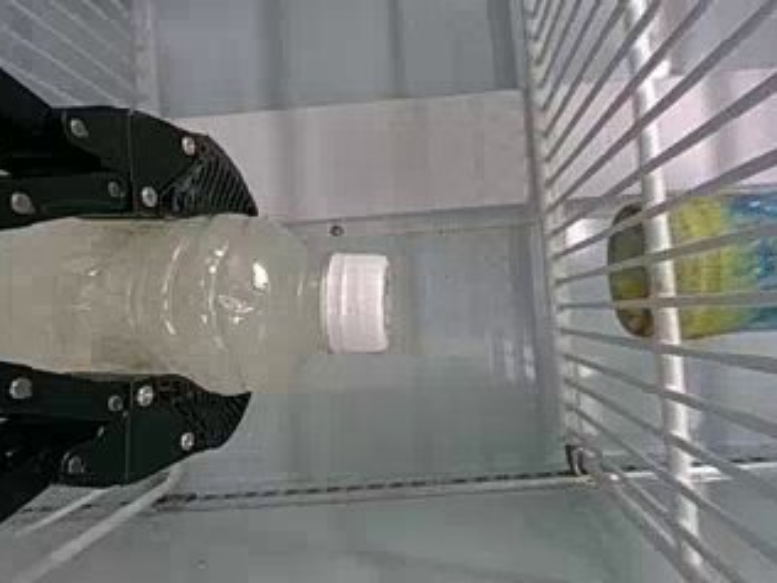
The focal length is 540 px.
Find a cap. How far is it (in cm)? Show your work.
Pixel: (357, 303)
Edges: (354, 254), (354, 350)
Apparent size = 350 − 254 = 96 px
Physical size ≈ 2.8 cm
Depth = focal length × physical size ÷ apparent size = 540 × 2.8 ÷ 96 = 15.8 cm
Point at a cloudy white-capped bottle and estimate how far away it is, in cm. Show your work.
Pixel: (178, 296)
Edges: (184, 220), (184, 377)
Apparent size = 377 − 220 = 157 px
Physical size ≈ 4.3 cm
Depth = focal length × physical size ÷ apparent size = 540 × 4.3 ÷ 157 = 14.8 cm
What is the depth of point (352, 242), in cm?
40.5
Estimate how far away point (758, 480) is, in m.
0.154
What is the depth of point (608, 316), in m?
0.389
